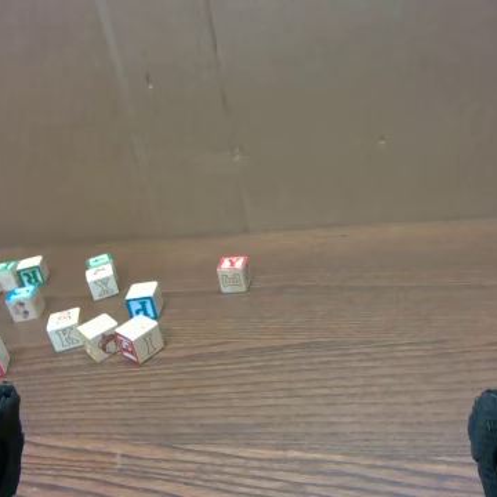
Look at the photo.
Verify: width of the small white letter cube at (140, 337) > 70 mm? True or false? False.
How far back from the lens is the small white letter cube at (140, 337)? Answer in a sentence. The estimated depth of the small white letter cube at (140, 337) from the camera is 410 mm.
